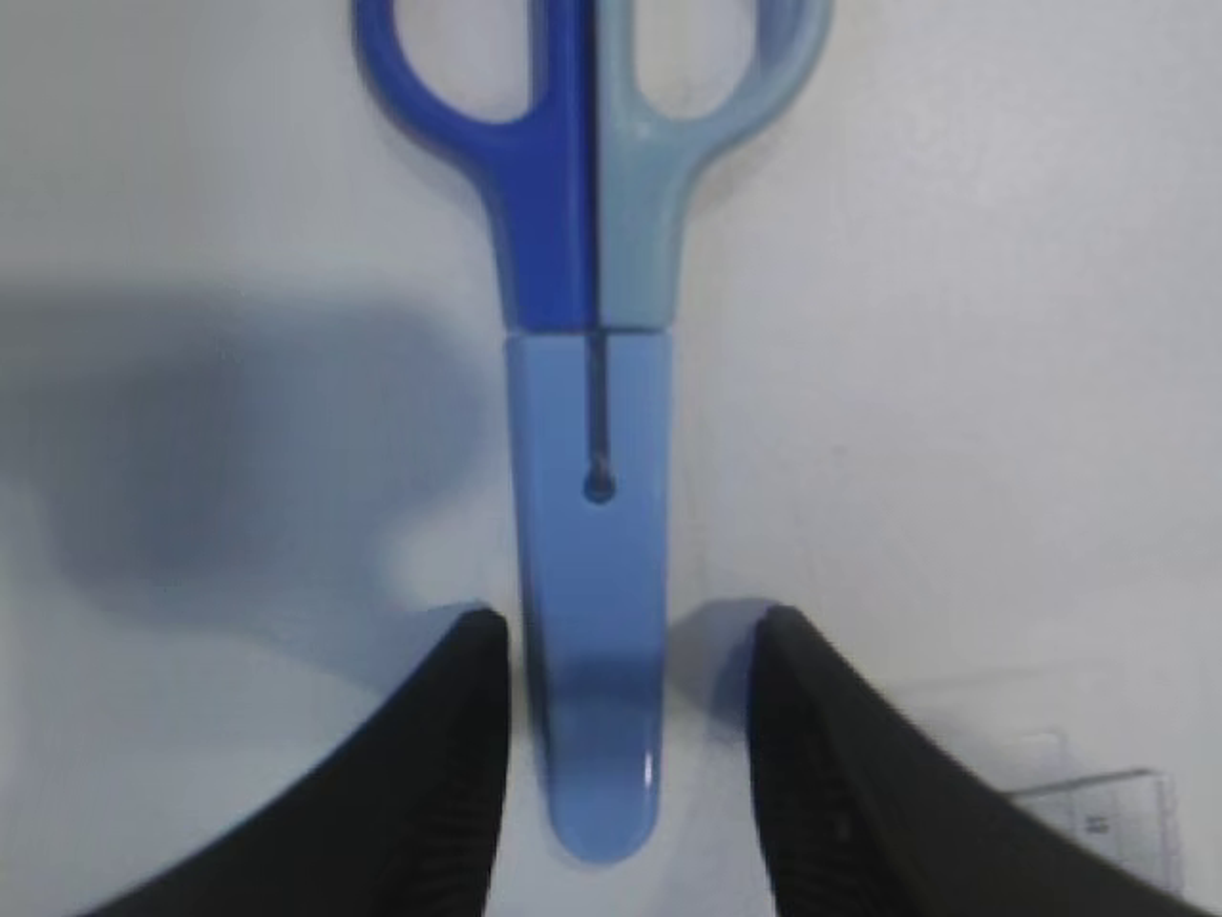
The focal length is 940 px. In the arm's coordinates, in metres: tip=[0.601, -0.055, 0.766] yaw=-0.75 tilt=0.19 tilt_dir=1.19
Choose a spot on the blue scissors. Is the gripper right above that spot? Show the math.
Blue scissors: pixel (587, 180)
Where the gripper would land: (629, 674)
Error right in the picture ≈ -0.005 m
Error up in the picture ≈ 0.061 m
Picture right, in the arm's axes = (cos(yaw), sin(yaw)) = (cos(-0.75), sin(-0.75)) = (0.732, -0.682)
Picture up, in the arm's axes = (-sin(yaw), cos(yaw)) = (0.682, 0.732)
Move = error right · picture right + error up · picture up = -0.005 · (0.732, -0.682) + 0.061 · (0.682, 0.732) = (0.038, 0.048) m
Target = tip + move = (0.601, -0.055) + (0.038, 0.048) = (0.639, -0.007) m
Length of the move = √(0.038² + 0.048²) = 0.061 m
Lined up (within 0.02 m)? 0.061 ≥ 0.02, so no
